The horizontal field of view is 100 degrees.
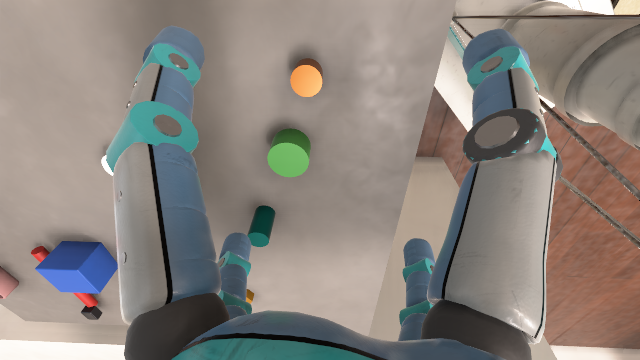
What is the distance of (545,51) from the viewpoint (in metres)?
0.522

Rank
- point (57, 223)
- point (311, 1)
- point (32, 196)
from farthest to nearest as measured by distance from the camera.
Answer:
1. point (57, 223)
2. point (32, 196)
3. point (311, 1)

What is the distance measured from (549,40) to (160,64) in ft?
2.306

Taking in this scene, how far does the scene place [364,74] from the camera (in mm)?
235

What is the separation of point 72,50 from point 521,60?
1.051 ft

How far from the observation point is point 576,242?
1474 mm

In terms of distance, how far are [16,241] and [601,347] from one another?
3613 millimetres

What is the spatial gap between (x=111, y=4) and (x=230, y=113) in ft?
0.381

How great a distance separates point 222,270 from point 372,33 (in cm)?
20.2

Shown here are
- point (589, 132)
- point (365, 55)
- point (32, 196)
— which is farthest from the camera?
point (589, 132)

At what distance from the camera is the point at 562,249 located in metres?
1.515

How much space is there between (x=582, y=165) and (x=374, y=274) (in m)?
1.309

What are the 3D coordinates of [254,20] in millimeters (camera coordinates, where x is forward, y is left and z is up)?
(212, 52, 125)

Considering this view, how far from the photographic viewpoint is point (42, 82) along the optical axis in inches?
9.86

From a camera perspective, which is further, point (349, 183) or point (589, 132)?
point (589, 132)

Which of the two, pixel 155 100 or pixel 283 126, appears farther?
pixel 283 126

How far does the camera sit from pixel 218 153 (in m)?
0.292

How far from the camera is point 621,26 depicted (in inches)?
16.46

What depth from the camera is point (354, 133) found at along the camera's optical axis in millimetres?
270

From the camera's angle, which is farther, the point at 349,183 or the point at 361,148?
the point at 349,183

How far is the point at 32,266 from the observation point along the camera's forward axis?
444mm

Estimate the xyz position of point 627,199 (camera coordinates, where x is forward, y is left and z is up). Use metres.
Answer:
(1.276, -1.452, -0.092)

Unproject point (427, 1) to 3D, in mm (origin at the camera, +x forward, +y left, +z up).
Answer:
(200, -80, 132)
